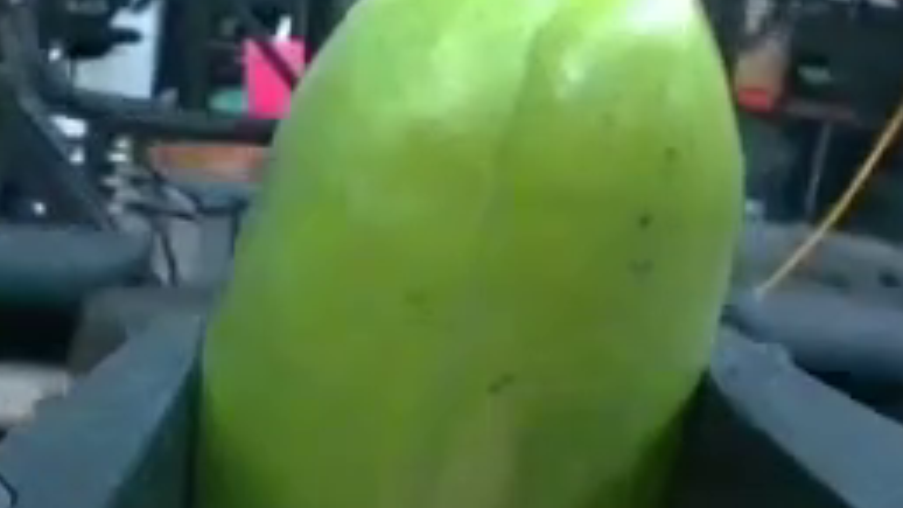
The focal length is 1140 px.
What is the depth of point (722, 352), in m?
0.094
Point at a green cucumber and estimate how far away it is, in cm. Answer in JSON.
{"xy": [467, 313], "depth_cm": 8.3}
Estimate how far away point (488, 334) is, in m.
0.083
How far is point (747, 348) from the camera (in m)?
0.095
